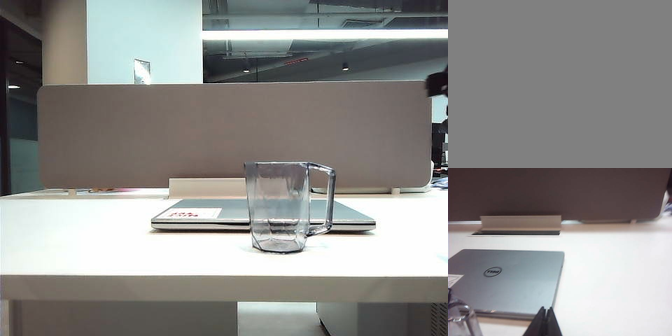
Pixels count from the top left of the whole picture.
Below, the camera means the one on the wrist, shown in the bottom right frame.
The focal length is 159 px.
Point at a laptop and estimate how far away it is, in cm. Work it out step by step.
Location: (515, 280)
Edges: (456, 282), (558, 285)
Size in pixels = sqrt((558 - 456)^2 + (285 - 282)^2) = 102 px
Real size ≈ 22.6 cm
Distance from the camera = focal length * real size / size in pixels = 159 * 22.6 / 102 = 35.2 cm
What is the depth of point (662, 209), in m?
0.701
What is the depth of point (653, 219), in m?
0.741
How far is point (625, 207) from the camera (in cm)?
66.7
